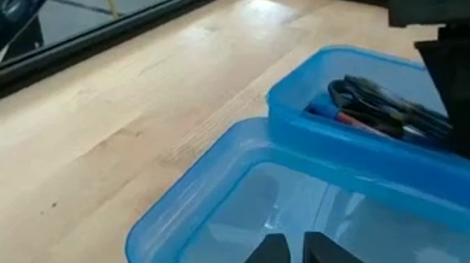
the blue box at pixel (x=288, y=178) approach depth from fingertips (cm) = 19
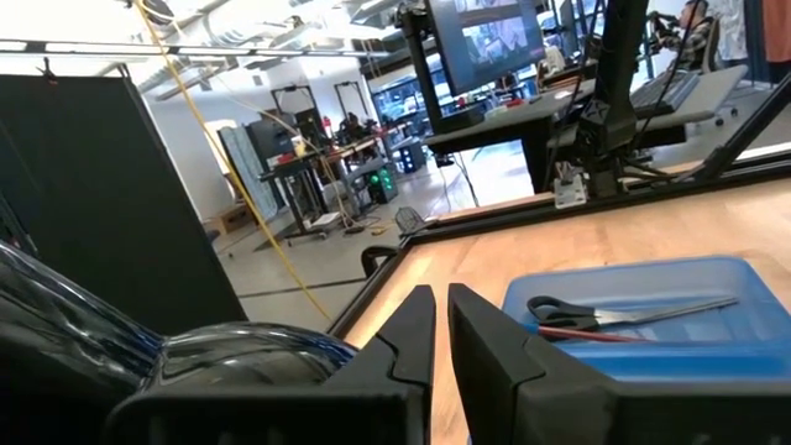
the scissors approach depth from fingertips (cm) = 26
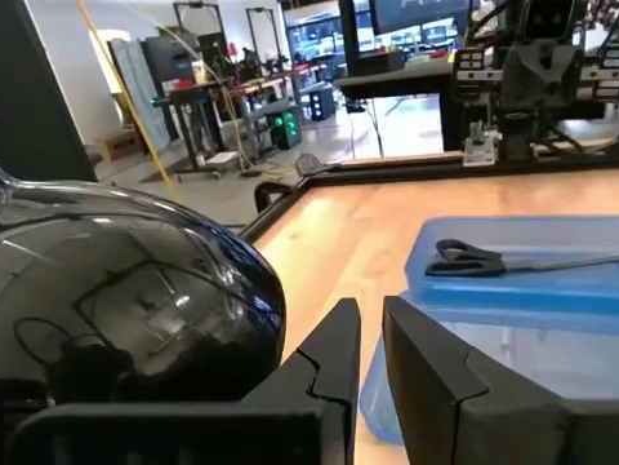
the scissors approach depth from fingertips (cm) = 29
